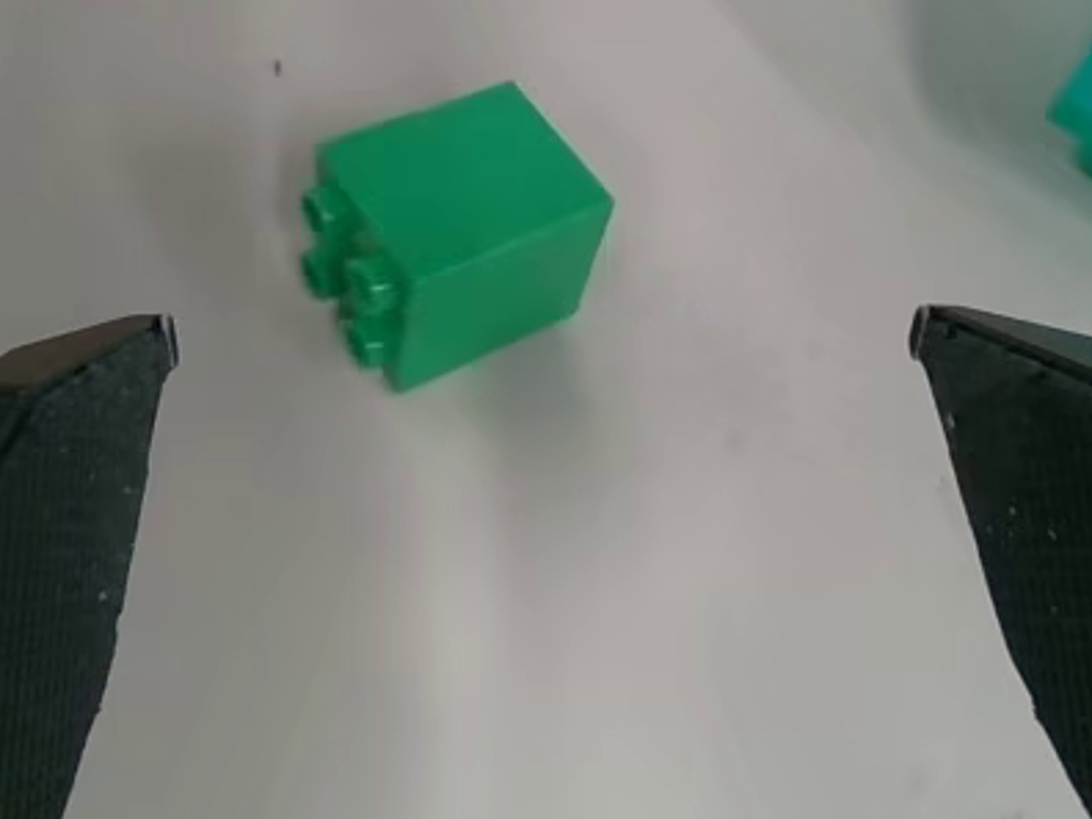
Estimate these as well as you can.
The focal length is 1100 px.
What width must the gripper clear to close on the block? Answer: 5.2 cm
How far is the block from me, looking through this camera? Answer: 17.2 cm
